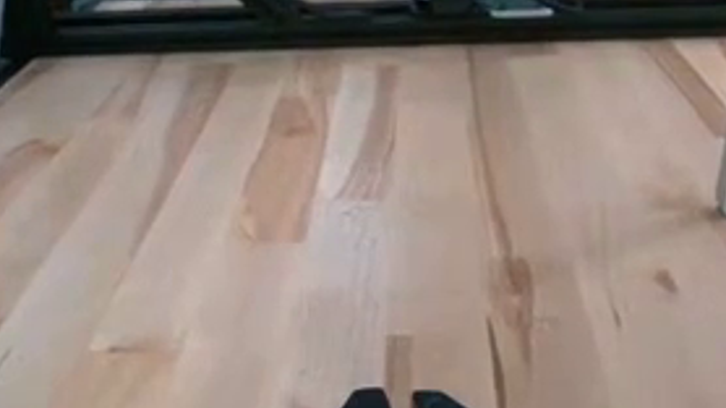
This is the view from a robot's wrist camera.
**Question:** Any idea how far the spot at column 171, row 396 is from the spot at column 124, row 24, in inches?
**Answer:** It comes to 20.5 inches.

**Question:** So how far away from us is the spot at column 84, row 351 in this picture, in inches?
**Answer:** 14.4 inches from the camera.

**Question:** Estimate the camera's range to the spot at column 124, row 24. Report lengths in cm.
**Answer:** That's 77.9 centimetres.

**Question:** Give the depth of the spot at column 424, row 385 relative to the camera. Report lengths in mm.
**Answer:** 335 millimetres.

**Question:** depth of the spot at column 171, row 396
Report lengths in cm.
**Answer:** Depth: 33.6 centimetres.

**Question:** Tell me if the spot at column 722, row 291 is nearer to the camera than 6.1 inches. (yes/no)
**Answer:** No

